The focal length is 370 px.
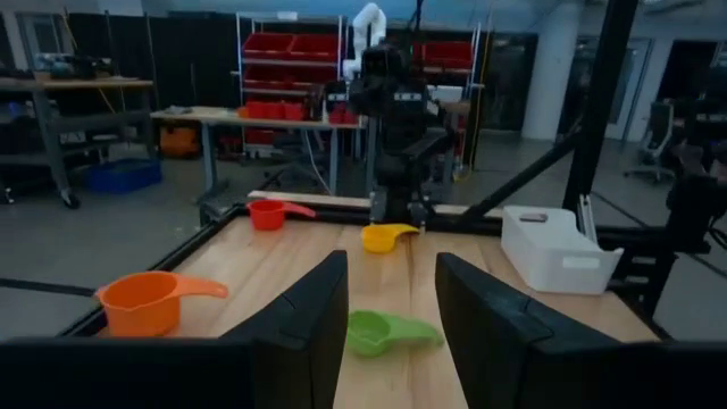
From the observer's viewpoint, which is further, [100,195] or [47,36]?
[47,36]

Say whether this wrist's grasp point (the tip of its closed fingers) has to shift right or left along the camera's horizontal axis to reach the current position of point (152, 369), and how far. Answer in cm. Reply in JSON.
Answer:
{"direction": "left", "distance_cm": 3.0}

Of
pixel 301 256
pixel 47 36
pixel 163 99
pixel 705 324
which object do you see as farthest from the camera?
pixel 163 99

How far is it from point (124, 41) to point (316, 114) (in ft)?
9.51

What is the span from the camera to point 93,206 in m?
3.08

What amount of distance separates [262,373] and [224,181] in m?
3.93

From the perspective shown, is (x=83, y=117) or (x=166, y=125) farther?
(x=166, y=125)

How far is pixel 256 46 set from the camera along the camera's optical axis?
401.0 centimetres

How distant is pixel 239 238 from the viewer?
0.72m

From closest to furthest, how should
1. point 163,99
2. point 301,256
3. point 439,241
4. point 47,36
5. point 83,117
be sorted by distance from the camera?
1. point 301,256
2. point 439,241
3. point 83,117
4. point 47,36
5. point 163,99

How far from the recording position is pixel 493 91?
17.084 feet

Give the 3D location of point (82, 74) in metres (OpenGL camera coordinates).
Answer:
(-2.636, 1.247, -3.381)

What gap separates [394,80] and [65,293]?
2.21 meters

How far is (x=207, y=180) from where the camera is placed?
3.50m

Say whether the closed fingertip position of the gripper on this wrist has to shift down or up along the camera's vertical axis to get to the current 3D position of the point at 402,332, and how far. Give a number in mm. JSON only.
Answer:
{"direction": "down", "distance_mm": 131}

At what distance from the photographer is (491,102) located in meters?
5.24

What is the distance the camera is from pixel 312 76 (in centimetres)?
404.3

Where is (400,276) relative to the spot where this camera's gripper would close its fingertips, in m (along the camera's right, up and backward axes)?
(0.047, -0.094, -0.505)

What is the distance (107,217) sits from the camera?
9.473 ft

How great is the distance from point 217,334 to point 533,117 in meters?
5.71

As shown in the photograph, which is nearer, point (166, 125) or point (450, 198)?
point (450, 198)

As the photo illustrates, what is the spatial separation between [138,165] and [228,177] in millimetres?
869

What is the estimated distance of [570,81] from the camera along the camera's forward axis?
16.938 ft

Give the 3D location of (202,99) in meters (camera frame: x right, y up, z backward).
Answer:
(-1.926, 1.288, -4.319)

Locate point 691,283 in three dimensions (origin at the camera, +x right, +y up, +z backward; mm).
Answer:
(2155, -496, -2411)

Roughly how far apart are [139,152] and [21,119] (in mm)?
1130

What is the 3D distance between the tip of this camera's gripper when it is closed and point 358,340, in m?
0.34
